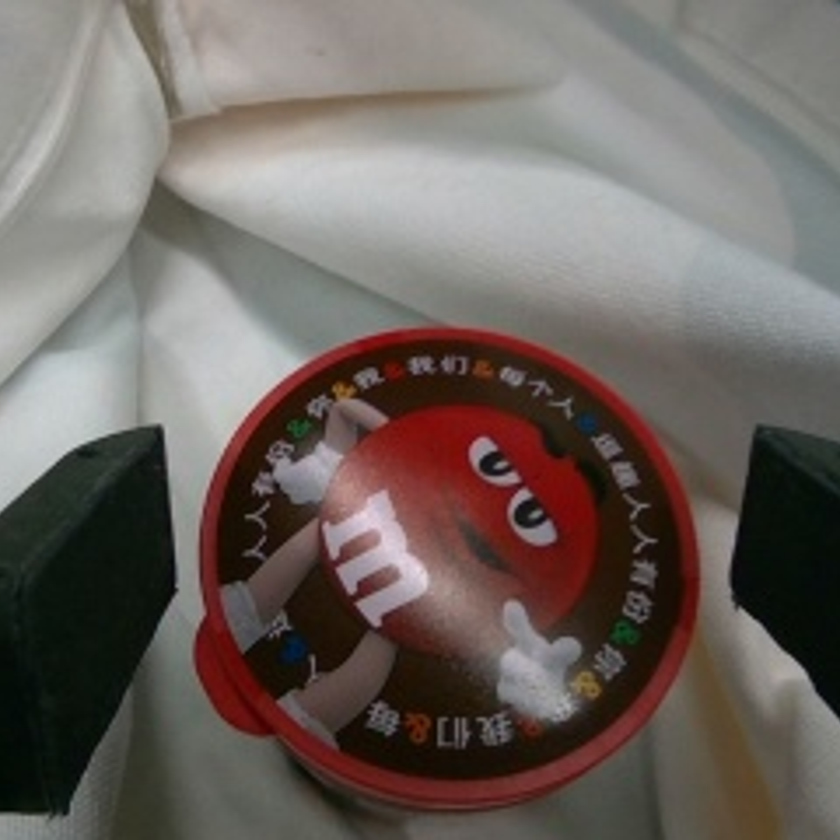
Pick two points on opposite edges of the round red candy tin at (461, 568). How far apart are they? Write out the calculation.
Real size ≈ 6.1 cm
Edge pixels: (204, 568), (694, 568)
Size in pixels = 694 − 204 = 490 px
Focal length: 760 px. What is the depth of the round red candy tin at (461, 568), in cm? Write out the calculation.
Depth = focal length × real size ÷ size in pixels = 760 × 6.1 ÷ 490 = 9.5 cm
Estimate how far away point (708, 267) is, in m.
0.121
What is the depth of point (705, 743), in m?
0.135
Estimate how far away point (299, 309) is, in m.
0.202
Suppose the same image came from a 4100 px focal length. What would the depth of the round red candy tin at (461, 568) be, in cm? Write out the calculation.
Depth = focal length × real size ÷ size in pixels = 4100 × 6.1 ÷ 490 = 51.0 cm
